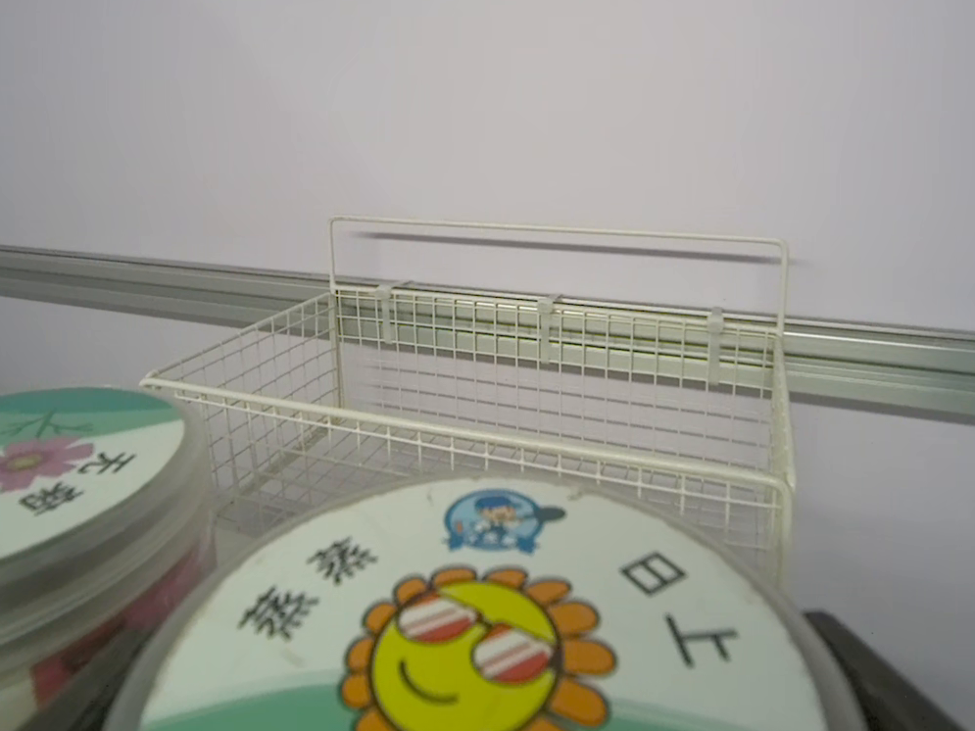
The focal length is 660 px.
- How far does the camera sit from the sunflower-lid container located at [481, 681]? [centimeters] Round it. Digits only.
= 7
